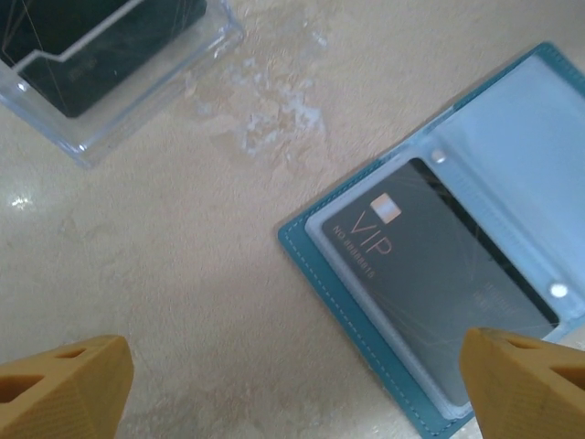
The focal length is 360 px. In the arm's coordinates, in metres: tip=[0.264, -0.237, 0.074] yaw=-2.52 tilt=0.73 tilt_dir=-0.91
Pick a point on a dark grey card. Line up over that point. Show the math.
Dark grey card: pixel (440, 279)
Going straight down, the gripper lands at: (295, 335)
Offset right in the picture ≈ 0.058 m
Offset up in the picture ≈ 0.022 m
Picture right, in the arm's axes = (cos(yaw), sin(yaw)) = (cos(-2.52), sin(-2.52)) = (-0.813, -0.582)
Picture up, in the arm's axes = (-sin(yaw), cos(yaw)) = (0.582, -0.813)
Move = offset right * picture right + offset up * picture up = 0.058 * (-0.813, -0.582) + 0.022 * (0.582, -0.813) = (-0.034, -0.052) m
New position = tip + move = (0.264, -0.237) + (-0.034, -0.052) = (0.230, -0.289) m
Length of the move = sqrt((-0.034)^2 + (-0.052)^2) = 0.062 m
Lined up before the move (within 0.02 m)? 0.062 >= 0.02, so no
